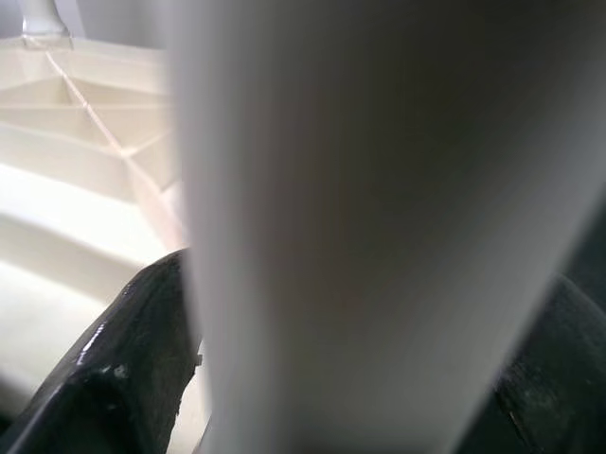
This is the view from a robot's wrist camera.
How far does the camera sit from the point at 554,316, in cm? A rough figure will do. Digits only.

6

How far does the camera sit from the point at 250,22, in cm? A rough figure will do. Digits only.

6

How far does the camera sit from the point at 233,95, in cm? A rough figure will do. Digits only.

6

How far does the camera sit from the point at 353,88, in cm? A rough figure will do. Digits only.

5

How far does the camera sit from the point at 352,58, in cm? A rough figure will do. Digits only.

5

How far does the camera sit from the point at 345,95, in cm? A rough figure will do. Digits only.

5

